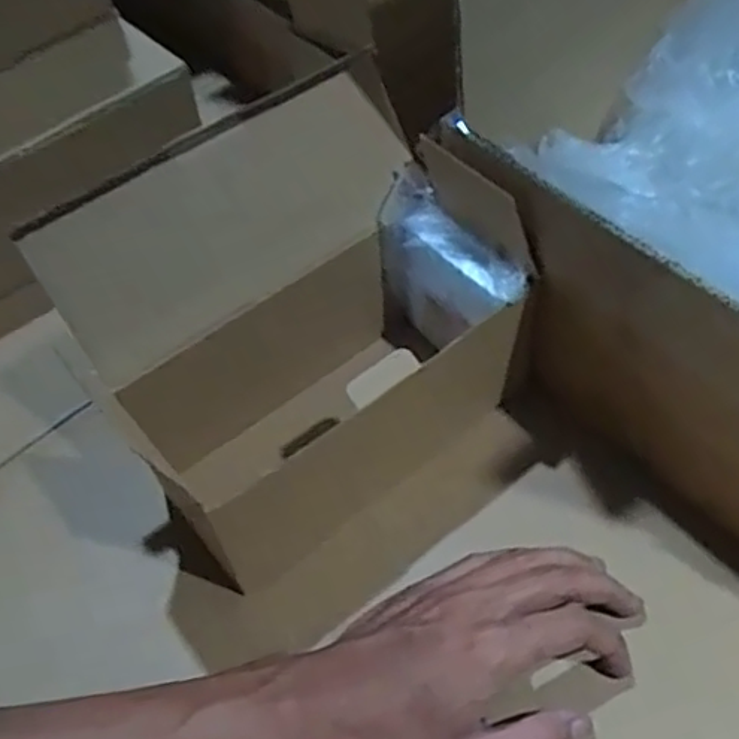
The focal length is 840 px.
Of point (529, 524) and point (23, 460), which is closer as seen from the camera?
point (529, 524)

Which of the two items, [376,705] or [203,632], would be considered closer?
[376,705]

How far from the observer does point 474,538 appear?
1.520 ft

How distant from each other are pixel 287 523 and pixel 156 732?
13.1 centimetres

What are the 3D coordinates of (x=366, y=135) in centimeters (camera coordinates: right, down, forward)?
(-0.2, -12.9, 46.2)

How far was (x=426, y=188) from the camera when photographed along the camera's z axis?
1.569 ft

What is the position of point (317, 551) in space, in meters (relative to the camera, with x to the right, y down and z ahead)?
(-0.029, 0.102, 0.467)

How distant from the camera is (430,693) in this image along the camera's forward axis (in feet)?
1.196

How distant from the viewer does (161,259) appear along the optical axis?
42.0cm

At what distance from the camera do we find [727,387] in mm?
384

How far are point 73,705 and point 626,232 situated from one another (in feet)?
1.097

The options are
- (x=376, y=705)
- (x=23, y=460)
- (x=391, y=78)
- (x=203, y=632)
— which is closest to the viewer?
(x=376, y=705)

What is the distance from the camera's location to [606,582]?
422 millimetres

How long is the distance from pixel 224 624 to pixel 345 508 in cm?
9.0

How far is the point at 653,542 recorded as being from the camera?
454 millimetres

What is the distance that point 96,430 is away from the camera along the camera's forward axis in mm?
510

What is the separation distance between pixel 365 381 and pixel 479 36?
0.753ft

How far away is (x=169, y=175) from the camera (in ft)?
1.357

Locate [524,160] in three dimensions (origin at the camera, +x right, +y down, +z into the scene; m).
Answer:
(0.080, -0.107, 0.427)

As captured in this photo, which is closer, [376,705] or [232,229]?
[376,705]

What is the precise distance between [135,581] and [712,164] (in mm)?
418

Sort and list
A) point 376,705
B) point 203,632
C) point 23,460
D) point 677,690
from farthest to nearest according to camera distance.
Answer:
point 23,460
point 203,632
point 677,690
point 376,705
